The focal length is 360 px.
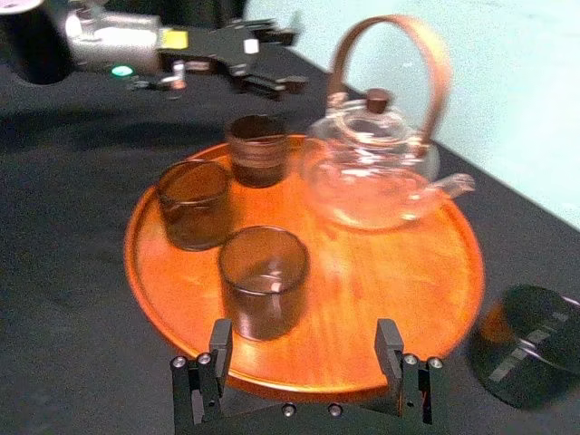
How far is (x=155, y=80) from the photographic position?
406mm

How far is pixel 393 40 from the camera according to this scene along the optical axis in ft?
1.841

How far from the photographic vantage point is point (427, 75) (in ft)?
1.724

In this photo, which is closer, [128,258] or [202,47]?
[128,258]

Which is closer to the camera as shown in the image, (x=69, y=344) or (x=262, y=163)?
(x=69, y=344)

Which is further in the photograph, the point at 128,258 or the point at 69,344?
the point at 128,258

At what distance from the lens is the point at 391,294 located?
0.310 meters

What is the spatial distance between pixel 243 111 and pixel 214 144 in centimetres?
11.2

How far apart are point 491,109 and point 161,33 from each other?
1.325 ft

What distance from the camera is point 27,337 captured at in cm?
26.3

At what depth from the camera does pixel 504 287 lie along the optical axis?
1.078 feet

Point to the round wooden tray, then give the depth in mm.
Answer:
(389, 273), 328 mm

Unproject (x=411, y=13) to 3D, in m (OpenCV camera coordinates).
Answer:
(0.175, -0.307, 0.517)

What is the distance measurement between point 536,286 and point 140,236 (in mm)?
336

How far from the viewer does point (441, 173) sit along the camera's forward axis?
47.1 cm

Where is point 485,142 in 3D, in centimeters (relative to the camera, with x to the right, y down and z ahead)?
(25.9, -10.8, 47.5)

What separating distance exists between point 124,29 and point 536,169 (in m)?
0.481

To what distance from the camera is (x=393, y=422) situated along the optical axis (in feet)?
0.398
